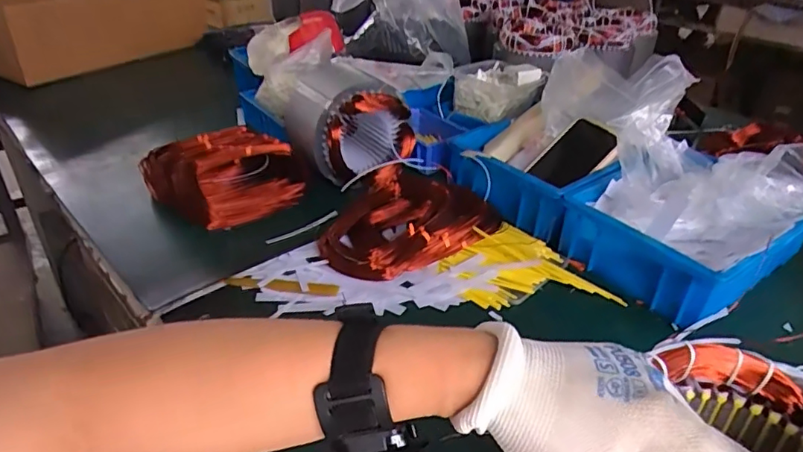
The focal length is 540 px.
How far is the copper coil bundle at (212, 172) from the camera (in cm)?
76.4
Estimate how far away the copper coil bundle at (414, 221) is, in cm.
69.5
